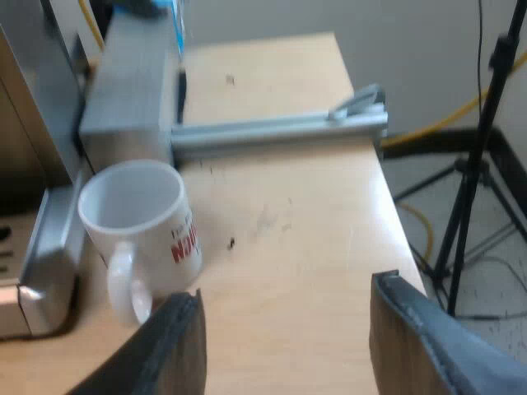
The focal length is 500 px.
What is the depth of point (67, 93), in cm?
49.6
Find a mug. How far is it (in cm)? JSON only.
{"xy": [134, 209], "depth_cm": 45.2}
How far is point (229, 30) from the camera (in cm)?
134.4
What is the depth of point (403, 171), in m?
1.694
